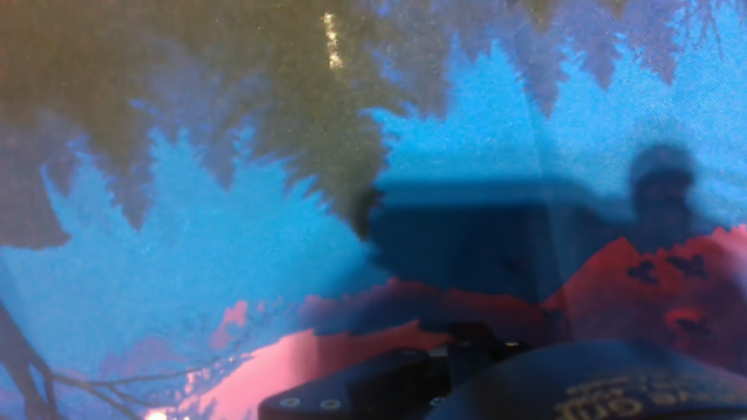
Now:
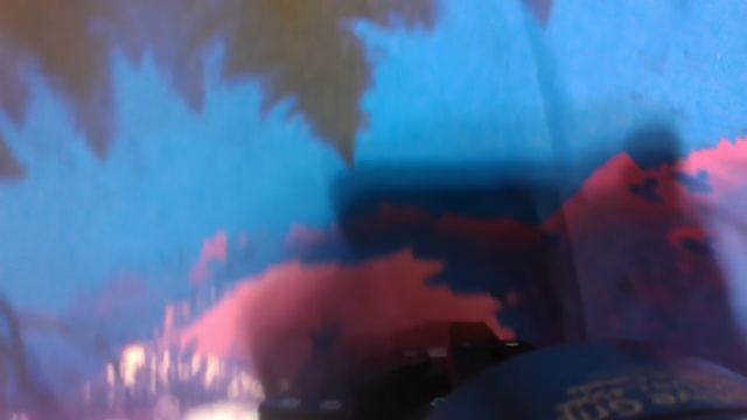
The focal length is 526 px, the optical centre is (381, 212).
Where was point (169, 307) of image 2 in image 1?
[188, 367]
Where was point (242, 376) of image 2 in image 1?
out of view
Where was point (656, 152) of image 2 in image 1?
[652, 237]
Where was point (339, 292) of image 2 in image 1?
[348, 358]
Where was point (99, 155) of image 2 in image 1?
[135, 225]
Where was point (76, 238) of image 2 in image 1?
[106, 299]
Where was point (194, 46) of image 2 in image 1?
[226, 129]
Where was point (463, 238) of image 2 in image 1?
[468, 312]
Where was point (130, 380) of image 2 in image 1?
out of view
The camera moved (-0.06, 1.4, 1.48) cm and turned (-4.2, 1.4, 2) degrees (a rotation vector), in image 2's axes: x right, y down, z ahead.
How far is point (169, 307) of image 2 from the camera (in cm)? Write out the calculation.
Same point in image 1: (188, 367)
Lens distortion: small
With the camera's turn undone = (188, 367) rotated by (4.2, -1.4, -2) degrees = (182, 334)
Parallax in y = 334 - 307 = 27 px
Pixels from centre = 334 - 212 = 122 px
Depth = (focal length * move down - pixels from centre * move ahead) / parallax = (526 * 1.4 - 122 * 1.48) / 27 = (736.4 - 180.56) / 27 = 555.84 / 27 = 20.6 cm
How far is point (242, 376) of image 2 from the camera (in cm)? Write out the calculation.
Same point in image 1: out of view, so can't triangulate
Depth ~ 22.1 cm
